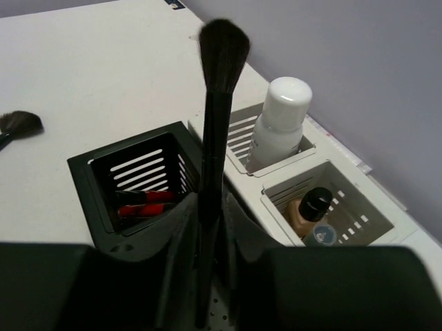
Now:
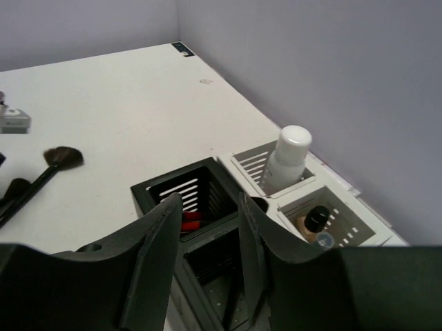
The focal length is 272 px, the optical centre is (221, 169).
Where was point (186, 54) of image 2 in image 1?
[175, 7]
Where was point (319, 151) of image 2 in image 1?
[324, 118]
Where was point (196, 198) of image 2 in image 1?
[164, 174]
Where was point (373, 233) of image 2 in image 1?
[392, 226]
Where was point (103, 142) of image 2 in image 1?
[69, 106]
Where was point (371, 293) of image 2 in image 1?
on the gripper
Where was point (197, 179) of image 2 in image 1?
[161, 150]
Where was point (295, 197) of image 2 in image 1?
[286, 175]
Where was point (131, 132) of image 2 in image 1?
[103, 95]
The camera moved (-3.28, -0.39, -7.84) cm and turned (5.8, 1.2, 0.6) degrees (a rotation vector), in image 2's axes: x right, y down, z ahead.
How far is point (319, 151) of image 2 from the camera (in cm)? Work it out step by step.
In image 1: (324, 118)
Lens distortion: small
Corrected for the turn = (324, 118) rotated by (-5.8, -1.2, -0.6) degrees = (316, 145)
Parallax in y = 145 - 151 = -6 px, too small to triangulate
Depth: about 55.6 cm
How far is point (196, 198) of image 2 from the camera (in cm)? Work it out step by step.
In image 1: (164, 174)
Lens distortion: small
Corrected for the turn = (164, 174) rotated by (-5.8, -1.2, -0.6) degrees = (158, 202)
Parallax in x = 158 - 196 = -38 px
Pixels from centre = 158 - 221 = -63 px
Depth = (focal length * move right - pixels from centre * move ahead) / parallax = (272 * (-3.28) - (-63) * (-7.84)) / (-38) = (-892.16 - 493.92) / (-38) = -1386.08 / (-38) = 36.5 cm
